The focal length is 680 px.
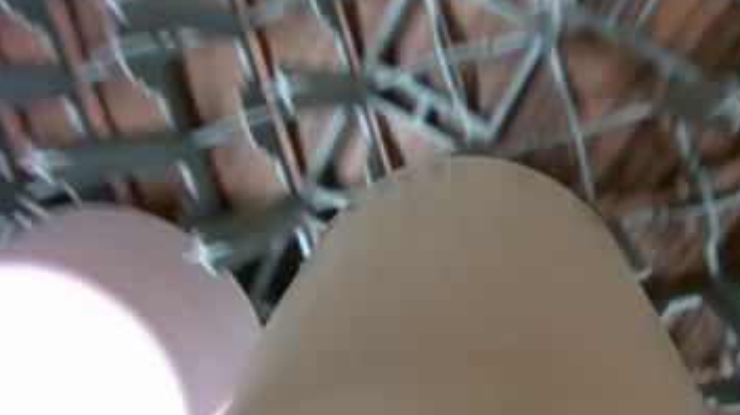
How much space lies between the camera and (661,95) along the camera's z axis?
0.248 metres

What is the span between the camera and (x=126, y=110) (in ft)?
0.976

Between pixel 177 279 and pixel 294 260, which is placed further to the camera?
pixel 294 260

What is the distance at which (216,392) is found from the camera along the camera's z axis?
23.5cm

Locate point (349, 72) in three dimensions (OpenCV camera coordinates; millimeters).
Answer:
(-7, -53, 272)

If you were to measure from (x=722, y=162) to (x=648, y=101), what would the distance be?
1.46 inches

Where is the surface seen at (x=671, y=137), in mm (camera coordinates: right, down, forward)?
(116, -27, 249)

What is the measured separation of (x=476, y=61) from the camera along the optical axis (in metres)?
0.261

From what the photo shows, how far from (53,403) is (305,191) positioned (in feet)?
0.380

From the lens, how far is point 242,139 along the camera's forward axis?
287mm

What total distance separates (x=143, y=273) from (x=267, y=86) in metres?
0.089

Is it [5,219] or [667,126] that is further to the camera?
[5,219]

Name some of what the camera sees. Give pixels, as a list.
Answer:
- small cup (458,351)

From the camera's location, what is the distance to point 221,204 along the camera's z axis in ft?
0.964

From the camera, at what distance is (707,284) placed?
0.252m

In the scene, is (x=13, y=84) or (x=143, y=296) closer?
(x=143, y=296)

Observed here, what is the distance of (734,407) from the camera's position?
0.790ft

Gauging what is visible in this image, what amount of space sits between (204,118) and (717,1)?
0.206 meters
